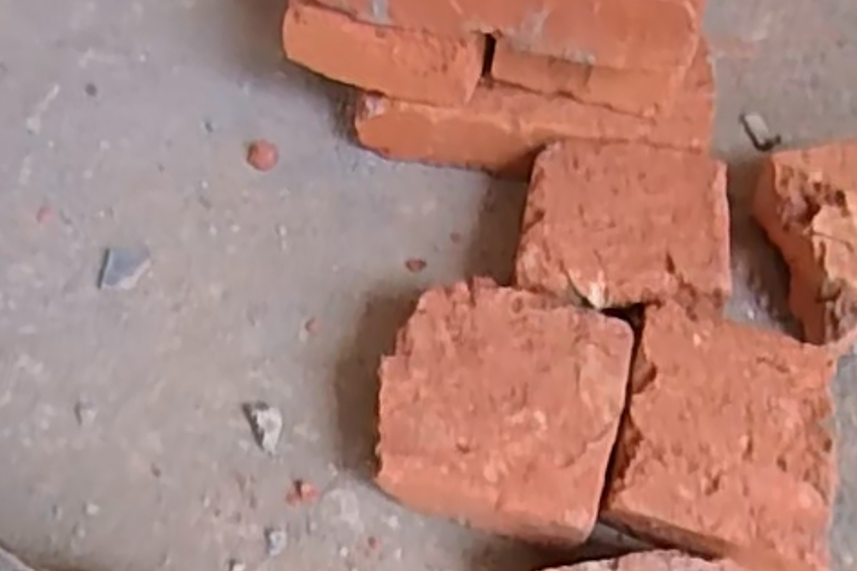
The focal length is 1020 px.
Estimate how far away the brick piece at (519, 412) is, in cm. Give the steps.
Edges: (377, 380), (617, 437)
Physical size ≈ 11.5 cm
Apparent size = √((617 − 377)² + (437 − 380)²) = 247 px
Depth = focal length × physical size / apparent size = 1020 × 11.5 / 247 = 47.5 cm
